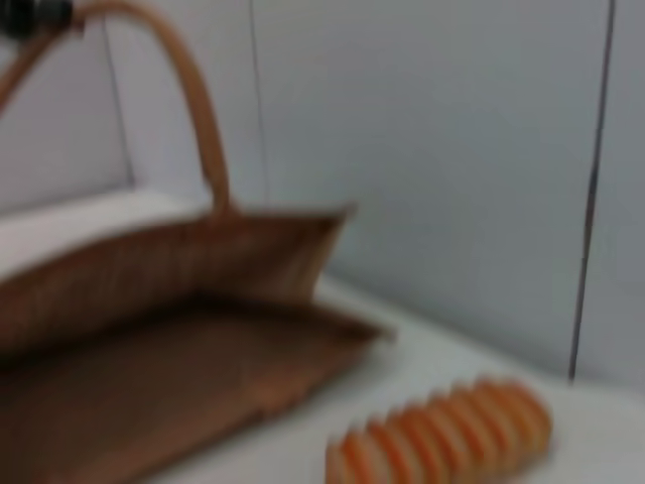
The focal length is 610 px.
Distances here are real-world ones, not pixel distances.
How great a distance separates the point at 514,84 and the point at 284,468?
1.006 feet

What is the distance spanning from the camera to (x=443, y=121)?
498mm

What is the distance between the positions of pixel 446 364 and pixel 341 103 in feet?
0.852

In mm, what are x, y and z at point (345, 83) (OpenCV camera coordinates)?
(15, -148, 565)

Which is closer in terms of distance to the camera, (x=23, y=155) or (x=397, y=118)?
(x=397, y=118)

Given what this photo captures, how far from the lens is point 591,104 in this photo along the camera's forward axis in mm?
410

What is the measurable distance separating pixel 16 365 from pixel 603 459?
41.7 centimetres

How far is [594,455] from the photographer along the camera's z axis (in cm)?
38.3

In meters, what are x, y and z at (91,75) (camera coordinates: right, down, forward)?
(-0.367, -0.259, 0.949)

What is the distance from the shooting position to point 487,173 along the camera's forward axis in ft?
1.580

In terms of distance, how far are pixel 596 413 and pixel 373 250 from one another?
0.250m

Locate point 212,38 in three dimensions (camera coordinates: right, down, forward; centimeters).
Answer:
(-13.2, -23.1, 69.4)

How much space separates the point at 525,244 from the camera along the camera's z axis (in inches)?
18.67

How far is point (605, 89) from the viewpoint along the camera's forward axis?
40.1 cm

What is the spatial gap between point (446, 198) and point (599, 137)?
0.136 meters

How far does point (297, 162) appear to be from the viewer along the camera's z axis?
0.643 m

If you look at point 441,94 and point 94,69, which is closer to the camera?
point 441,94

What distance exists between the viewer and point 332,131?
0.593m

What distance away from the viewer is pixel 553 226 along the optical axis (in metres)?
0.453

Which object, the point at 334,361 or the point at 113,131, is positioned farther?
the point at 113,131

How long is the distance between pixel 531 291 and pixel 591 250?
0.061m
